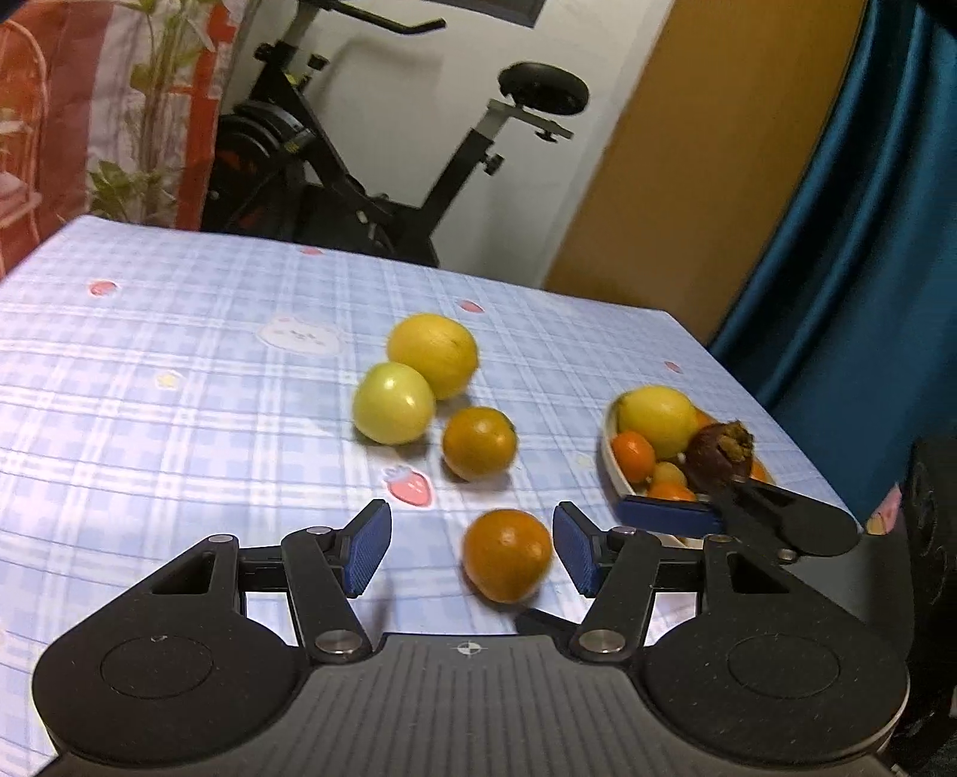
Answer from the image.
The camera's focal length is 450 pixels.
Which side of the exercise bike at 261,195, left or right from the camera's view, can a gripper come in from sideways with no risk of bumping the small orange at 506,546? Left.
Slicing the image top to bottom at a point between the lemon at 436,346 and the exercise bike at 261,195, would the exercise bike at 261,195 be in the right or left half? Left.
Treated as a south-up map, would the exercise bike at 261,195 lie to the north of the lemon at 436,346? No.
